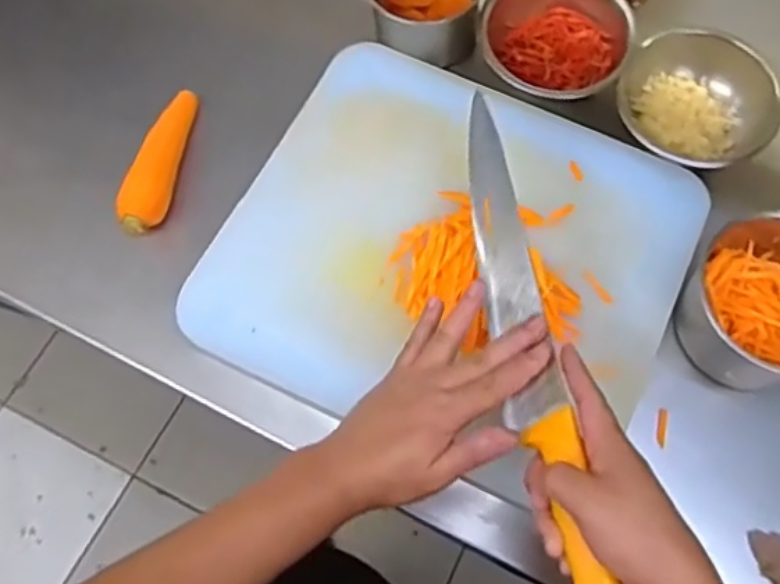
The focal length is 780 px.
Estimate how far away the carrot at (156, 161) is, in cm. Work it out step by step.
Edge pixels: (182, 90), (135, 232)
Physical size: about 14.3 cm
Apparent size = sqrt((182 - 135)^2 + (232 - 90)^2) = 150 px
Distance = focal length * physical size / apparent size = 780 * 14.3 / 150 = 74.4 cm
